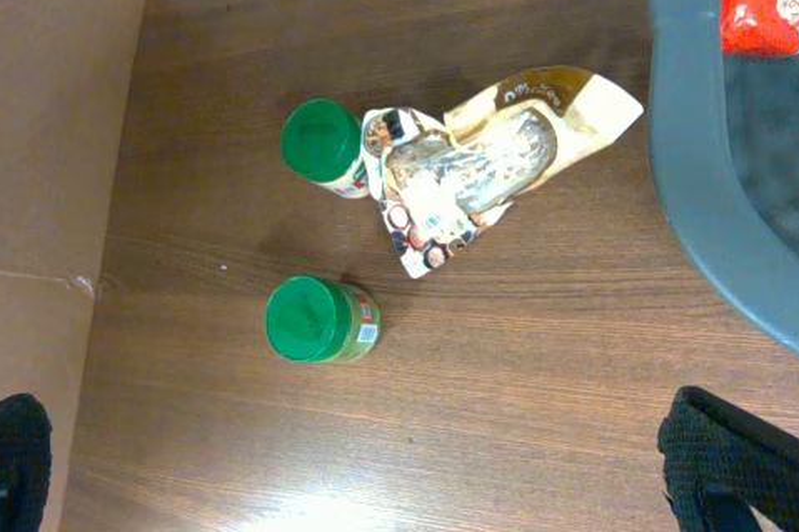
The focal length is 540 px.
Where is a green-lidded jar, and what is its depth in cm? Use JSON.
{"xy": [322, 314], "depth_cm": 41.0}
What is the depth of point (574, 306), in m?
0.41
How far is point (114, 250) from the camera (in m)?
0.64
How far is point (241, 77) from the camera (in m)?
0.61
